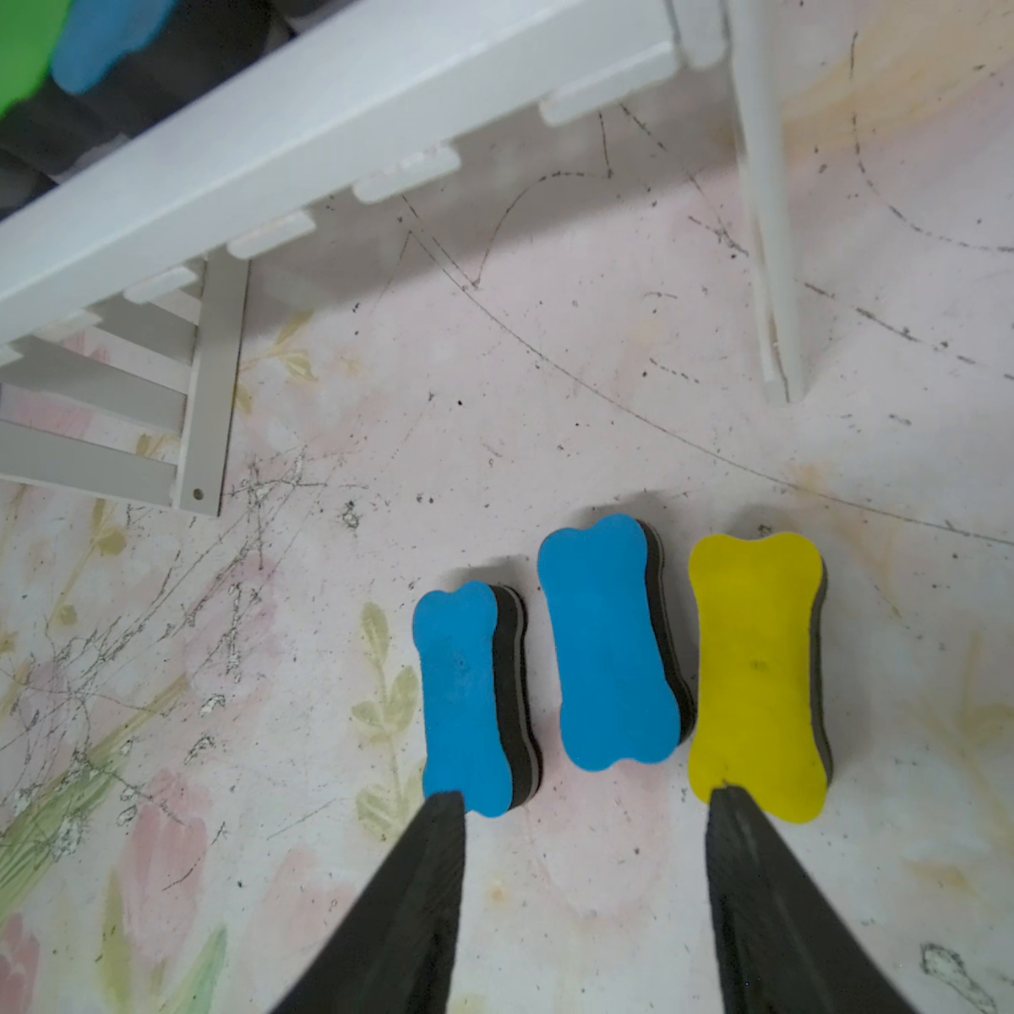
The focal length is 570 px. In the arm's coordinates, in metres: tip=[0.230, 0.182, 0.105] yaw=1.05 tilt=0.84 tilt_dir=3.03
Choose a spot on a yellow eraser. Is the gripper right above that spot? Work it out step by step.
Yellow eraser: at (755, 677)
Spot straight below the gripper: (688, 764)
Offset right in the picture ≈ 0.020 m
Offset up in the picture ≈ 0.022 m
Picture right, in the arm's axes = (cos(yaw), sin(yaw)) = (cos(1.05), sin(1.05)) = (0.498, 0.867)
Picture up, in the arm's axes = (-sin(yaw), cos(yaw)) = (-0.867, 0.498)
Move = offset right × picture right + offset up × picture up = 0.020 × (0.498, 0.867) + 0.022 × (-0.867, 0.498) = (-0.009, 0.028) m
New position = tip + move = (0.230, 0.182) + (-0.009, 0.028) = (0.221, 0.210) m
Distance to move = √((-0.009)² + 0.028²) = 0.029 m
Lined up (within 0.02 m)? 0.029 ≥ 0.02, so no
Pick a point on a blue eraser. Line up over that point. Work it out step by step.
Blue eraser: at (470, 693)
Spot straight below the gripper: (688, 764)
Offset right in the picture ≈ -0.074 m
Offset up in the picture ≈ 0.016 m
Picture right, in the arm's axes = (cos(yaw), sin(yaw)) = (cos(1.05), sin(1.05)) = (0.498, 0.867)
Picture up, in the arm's axes = (-sin(yaw), cos(yaw)) = (-0.867, 0.498)
Move = offset right × picture right + offset up × picture up = -0.074 × (0.498, 0.867) + 0.016 × (-0.867, 0.498) = (-0.051, -0.056) m
New position = tip + move = (0.230, 0.182) + (-0.051, -0.056) = (0.179, 0.126) m
Distance to move = √((-0.051)² + (-0.056)²) = 0.076 m
Lined up to begin with (within 0.02 m)? 0.076 ≥ 0.02, so no
